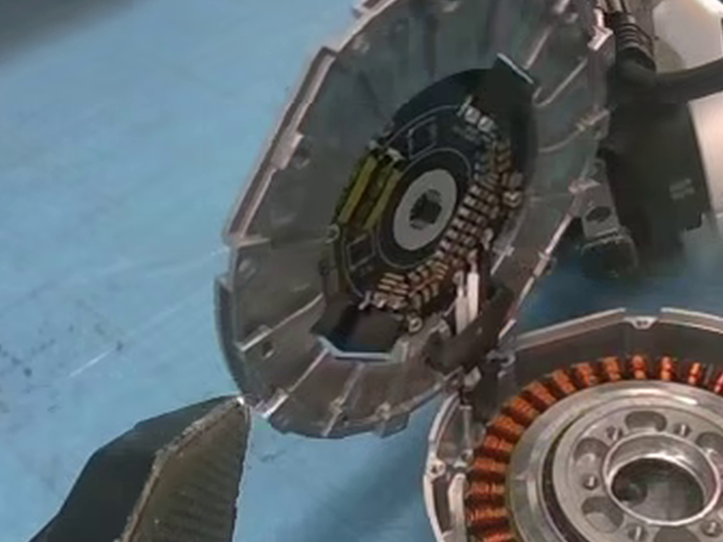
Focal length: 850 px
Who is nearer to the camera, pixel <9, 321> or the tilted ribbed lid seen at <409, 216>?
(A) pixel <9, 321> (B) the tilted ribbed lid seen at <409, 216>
(B)
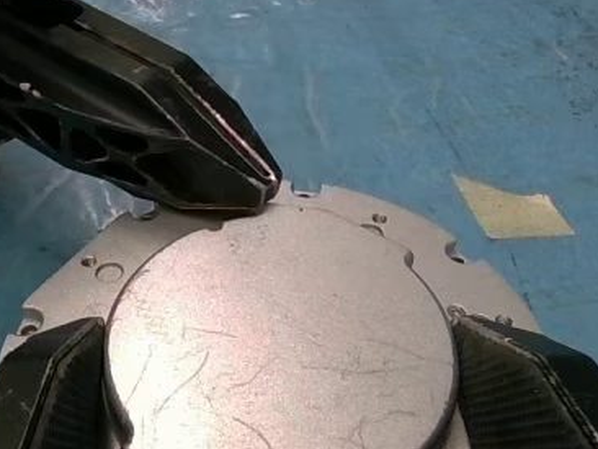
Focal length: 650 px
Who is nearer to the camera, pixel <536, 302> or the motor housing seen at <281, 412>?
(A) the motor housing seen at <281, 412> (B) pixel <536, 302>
(A)
